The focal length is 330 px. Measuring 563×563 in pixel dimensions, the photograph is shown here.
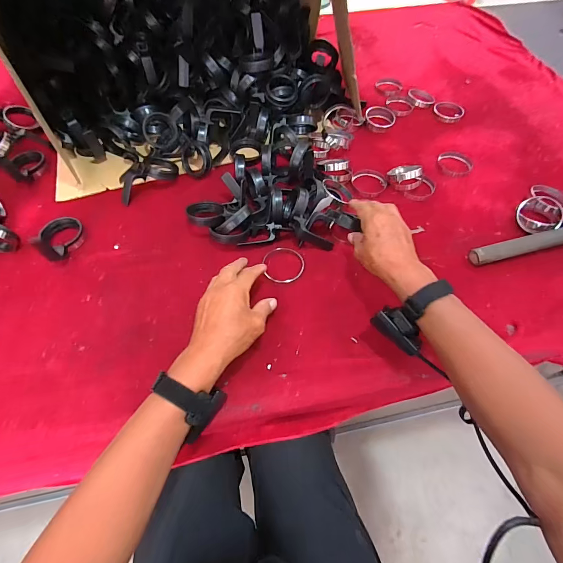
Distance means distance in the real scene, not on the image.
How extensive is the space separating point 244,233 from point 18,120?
607 millimetres

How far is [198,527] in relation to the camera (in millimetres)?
448

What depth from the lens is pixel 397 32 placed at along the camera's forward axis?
0.933 metres

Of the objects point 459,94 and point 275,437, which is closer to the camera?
point 275,437

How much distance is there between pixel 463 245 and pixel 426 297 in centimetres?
22.8

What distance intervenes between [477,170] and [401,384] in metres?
0.473

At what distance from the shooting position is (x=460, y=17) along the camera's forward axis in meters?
0.939

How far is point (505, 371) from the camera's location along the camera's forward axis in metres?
0.314

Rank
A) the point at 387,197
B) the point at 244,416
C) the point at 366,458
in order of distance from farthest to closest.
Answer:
the point at 366,458 → the point at 387,197 → the point at 244,416

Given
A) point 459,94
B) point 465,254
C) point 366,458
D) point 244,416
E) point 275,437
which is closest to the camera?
point 244,416

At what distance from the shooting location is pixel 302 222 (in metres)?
0.552

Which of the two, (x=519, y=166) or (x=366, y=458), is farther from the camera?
(x=366, y=458)

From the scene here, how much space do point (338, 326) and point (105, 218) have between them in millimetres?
472

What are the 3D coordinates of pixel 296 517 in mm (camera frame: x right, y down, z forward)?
(20, 317, 461)

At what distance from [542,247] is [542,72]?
59.0 centimetres

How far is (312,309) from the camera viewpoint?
0.520 meters

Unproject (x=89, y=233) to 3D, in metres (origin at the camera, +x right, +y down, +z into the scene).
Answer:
(-0.350, -0.089, 0.600)

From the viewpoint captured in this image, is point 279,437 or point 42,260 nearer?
point 279,437

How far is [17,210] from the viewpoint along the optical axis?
2.056 ft

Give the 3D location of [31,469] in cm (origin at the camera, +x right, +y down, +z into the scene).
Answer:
(-30.8, 23.0, 42.1)

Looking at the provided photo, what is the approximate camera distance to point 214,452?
48.7 cm

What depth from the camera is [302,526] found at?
1.494 ft

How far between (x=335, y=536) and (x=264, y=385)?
0.218 metres
